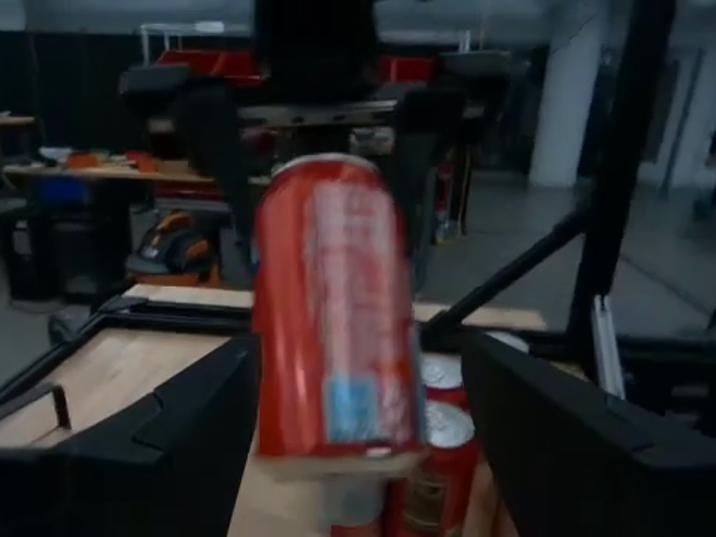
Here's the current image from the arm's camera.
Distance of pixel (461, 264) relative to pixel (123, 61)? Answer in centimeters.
approx. 338.5 cm

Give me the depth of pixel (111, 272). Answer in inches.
approx. 106.9 in

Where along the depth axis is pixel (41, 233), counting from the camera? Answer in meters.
approx. 2.616 m

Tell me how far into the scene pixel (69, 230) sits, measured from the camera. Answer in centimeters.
approx. 260.8 cm

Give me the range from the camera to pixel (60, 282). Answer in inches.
approx. 106.2 in

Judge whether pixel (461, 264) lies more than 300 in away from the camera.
no

